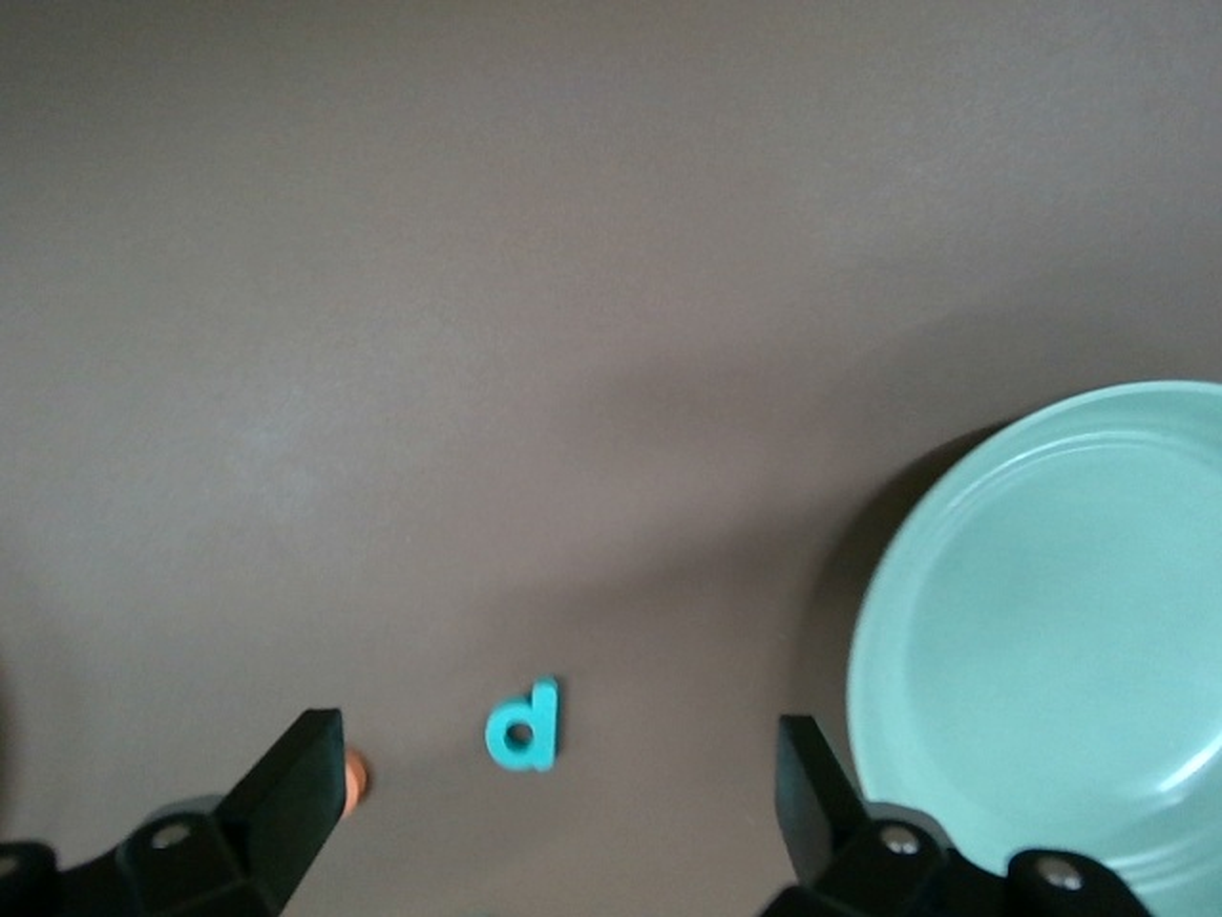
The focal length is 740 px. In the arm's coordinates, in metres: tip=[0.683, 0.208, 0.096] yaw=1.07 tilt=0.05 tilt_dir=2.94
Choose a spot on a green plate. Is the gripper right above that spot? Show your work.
Green plate: pixel (1037, 660)
Going straight down, the gripper lands at: (586, 610)
Gap right in the image ≈ 0.160 m
Gap up in the image ≈ -0.018 m
Image right, in the arm's axes = (cos(yaw), sin(yaw)) = (cos(1.07), sin(1.07)) = (0.480, 0.877)
Image up, in the arm's axes = (-sin(yaw), cos(yaw)) = (-0.877, 0.480)
Move = gap right · image right + gap up · image up = 0.160 · (0.480, 0.877) + (-0.018) · (-0.877, 0.480) = (0.093, 0.132) m
Goal = tip + move = (0.683, 0.208) + (0.093, 0.132) = (0.776, 0.340) m
Distance to move = √(0.093² + 0.132²) = 0.161 m
Lined up (within 0.02 m)? 0.161 ≥ 0.02, so no
